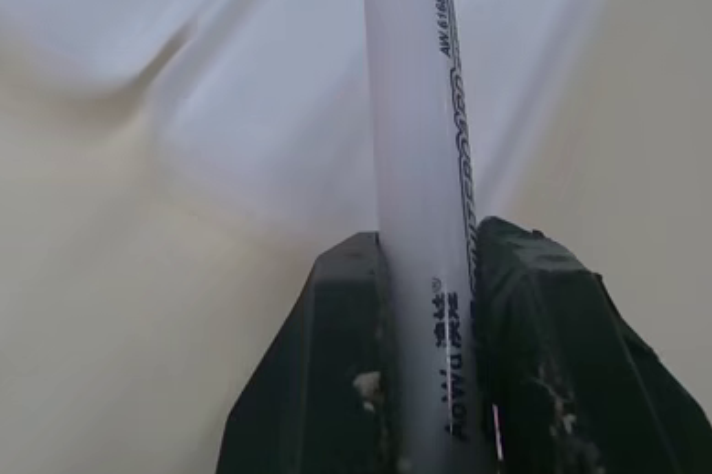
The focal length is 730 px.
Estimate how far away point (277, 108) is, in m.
0.193
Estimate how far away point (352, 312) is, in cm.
7.5
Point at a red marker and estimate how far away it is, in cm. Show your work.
Pixel: (420, 171)
Opposite edges: (384, 256), (475, 248)
Apparent size = √((475 - 384)² + (256 - 248)²) = 91 px
Physical size ≈ 1.2 cm
Depth = focal length · physical size / apparent size = 730 · 1.2 / 91 = 9.6 cm
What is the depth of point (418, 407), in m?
0.083
